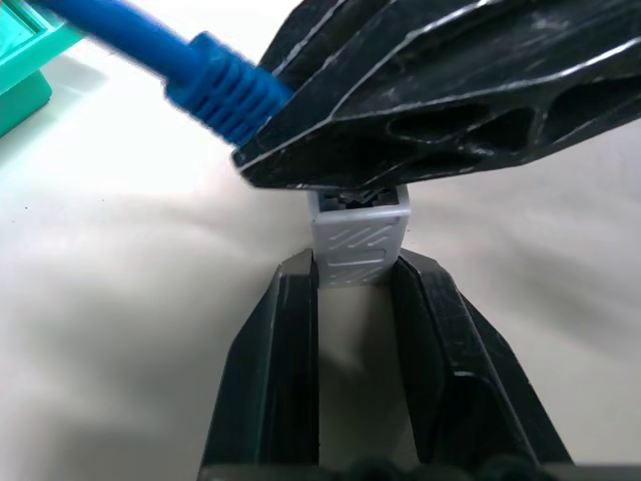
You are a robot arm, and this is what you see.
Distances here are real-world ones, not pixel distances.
* **distance between the spot at pixel (434, 62) and the spot at pixel (373, 338):** 6.3 cm.
* **the spot at pixel (344, 288) depth from viewpoint:** 10.2 cm.
* **the spot at pixel (466, 262) observed depth:** 10.4 cm.
* **closer one (the spot at pixel (151, 350), the spot at pixel (434, 62)):** The spot at pixel (434, 62).
* **nearer to lens (the spot at pixel (39, 228) / the spot at pixel (402, 409)):** The spot at pixel (402, 409).
* **the spot at pixel (373, 338) z-depth:** 9.4 cm.
* **the spot at pixel (344, 288)–the spot at pixel (151, 350) distance:** 5.0 cm.
